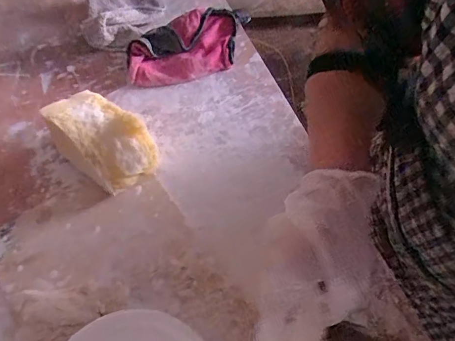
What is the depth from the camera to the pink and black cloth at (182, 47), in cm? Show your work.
Opposite edges: (127, 65), (236, 31)
Physical size across the view ≈ 19.5 cm
Size in the image = √((236 - 127)² + (65 - 31)²) = 114 px
Focal length ≈ 380 px
Distance from the camera = focal length × physical size / size in the image = 380 × 19.5 / 114 = 65.0 cm
